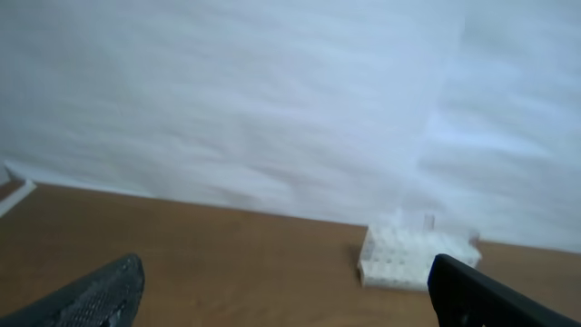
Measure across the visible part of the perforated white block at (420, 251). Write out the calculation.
True span ≈ 10.2 cm
Endpoints: (417, 289), (422, 231)
Span in pixels = √((422 - 417)² + (289 - 231)²) = 58 px
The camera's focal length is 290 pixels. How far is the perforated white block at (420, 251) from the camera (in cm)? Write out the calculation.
Depth = focal length × true span / span in pixels = 290 × 10.2 / 58 = 51.0 cm
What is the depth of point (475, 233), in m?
0.684
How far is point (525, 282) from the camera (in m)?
0.568
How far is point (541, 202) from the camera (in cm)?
64.8
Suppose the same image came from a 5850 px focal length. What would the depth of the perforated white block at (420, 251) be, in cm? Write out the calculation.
Depth = focal length × true span / span in pixels = 5850 × 10.2 / 58 = 1028.8 cm
